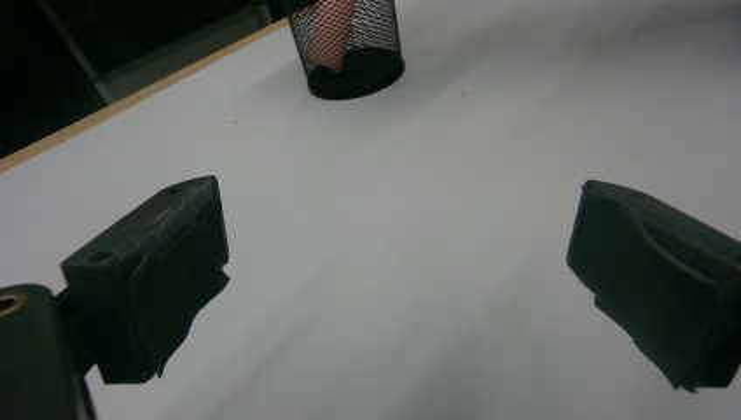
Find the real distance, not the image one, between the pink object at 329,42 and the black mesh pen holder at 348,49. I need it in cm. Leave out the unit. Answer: 3.3
